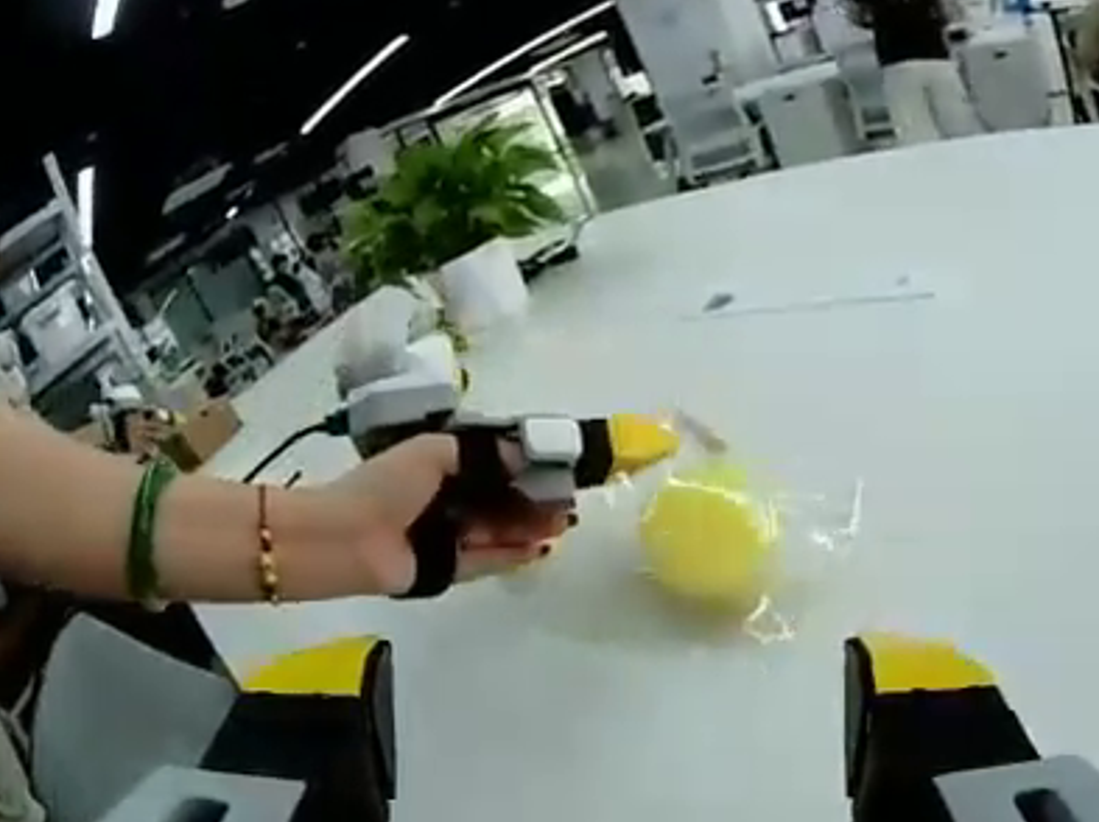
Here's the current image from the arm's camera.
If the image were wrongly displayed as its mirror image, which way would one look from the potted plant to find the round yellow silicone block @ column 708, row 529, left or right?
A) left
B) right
A
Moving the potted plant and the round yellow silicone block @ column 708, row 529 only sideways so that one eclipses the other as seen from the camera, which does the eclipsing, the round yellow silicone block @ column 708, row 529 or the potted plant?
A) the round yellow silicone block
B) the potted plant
A
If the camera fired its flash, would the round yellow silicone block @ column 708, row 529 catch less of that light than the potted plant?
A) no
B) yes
A
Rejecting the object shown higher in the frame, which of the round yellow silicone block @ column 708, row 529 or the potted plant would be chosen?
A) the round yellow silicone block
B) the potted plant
A
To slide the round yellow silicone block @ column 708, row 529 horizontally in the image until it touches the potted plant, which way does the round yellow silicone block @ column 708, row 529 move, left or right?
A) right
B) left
B
